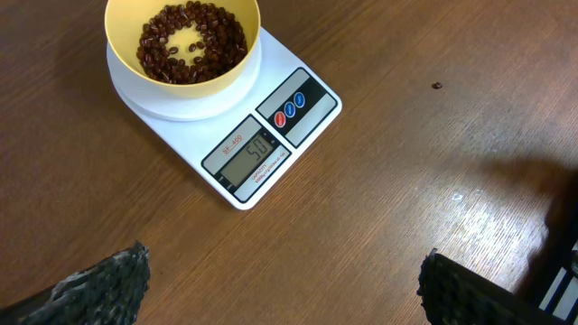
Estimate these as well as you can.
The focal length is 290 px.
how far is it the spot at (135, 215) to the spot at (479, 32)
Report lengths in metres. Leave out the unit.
0.444
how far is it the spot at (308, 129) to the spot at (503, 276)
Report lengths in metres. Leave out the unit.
0.249
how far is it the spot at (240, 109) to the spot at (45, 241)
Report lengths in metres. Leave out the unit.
0.212
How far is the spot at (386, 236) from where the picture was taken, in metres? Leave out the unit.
0.292
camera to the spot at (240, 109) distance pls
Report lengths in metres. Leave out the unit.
0.283
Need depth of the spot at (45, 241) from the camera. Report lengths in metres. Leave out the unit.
0.261
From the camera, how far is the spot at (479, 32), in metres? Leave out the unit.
0.362
